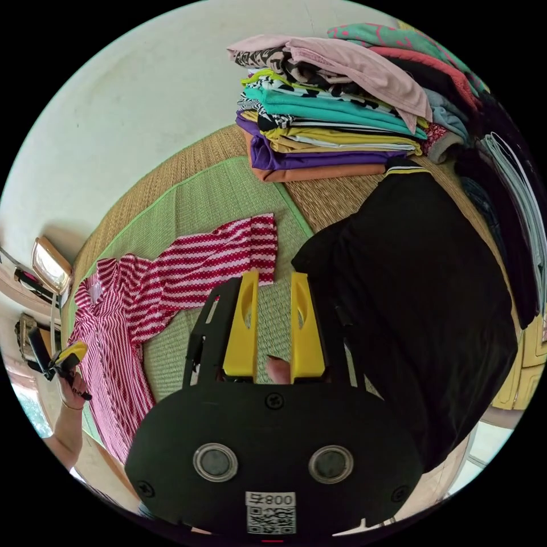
Operator: farther from camera: the point at (x=239, y=313) than the point at (x=409, y=222)? Write 1 for yes and 0 for no.
Robot: 0
Operator: Estimate the real-world distance between the point at (x=154, y=312) and the point at (x=239, y=313).
Robot: 0.190 m.
Operator: The point at (x=348, y=254) closer than 0.3 m to the lens? Write 1 for yes and 0 for no.
Robot: 1
Operator: If I'm looking through this camera, how far away is the point at (x=167, y=288)?
Robot: 0.196 m.
